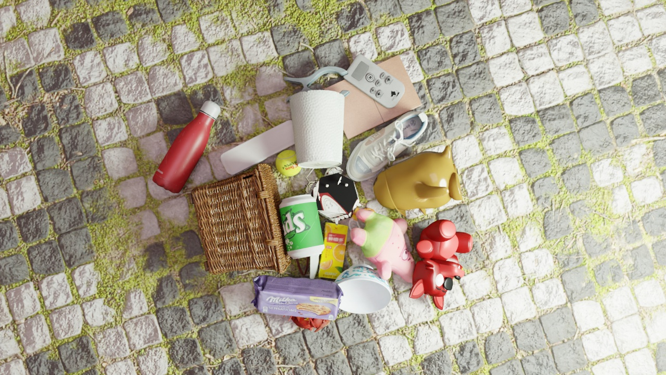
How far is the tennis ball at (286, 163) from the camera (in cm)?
117.3
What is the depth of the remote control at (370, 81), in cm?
119.7
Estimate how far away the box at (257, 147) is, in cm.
119.0
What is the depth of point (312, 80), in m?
1.17
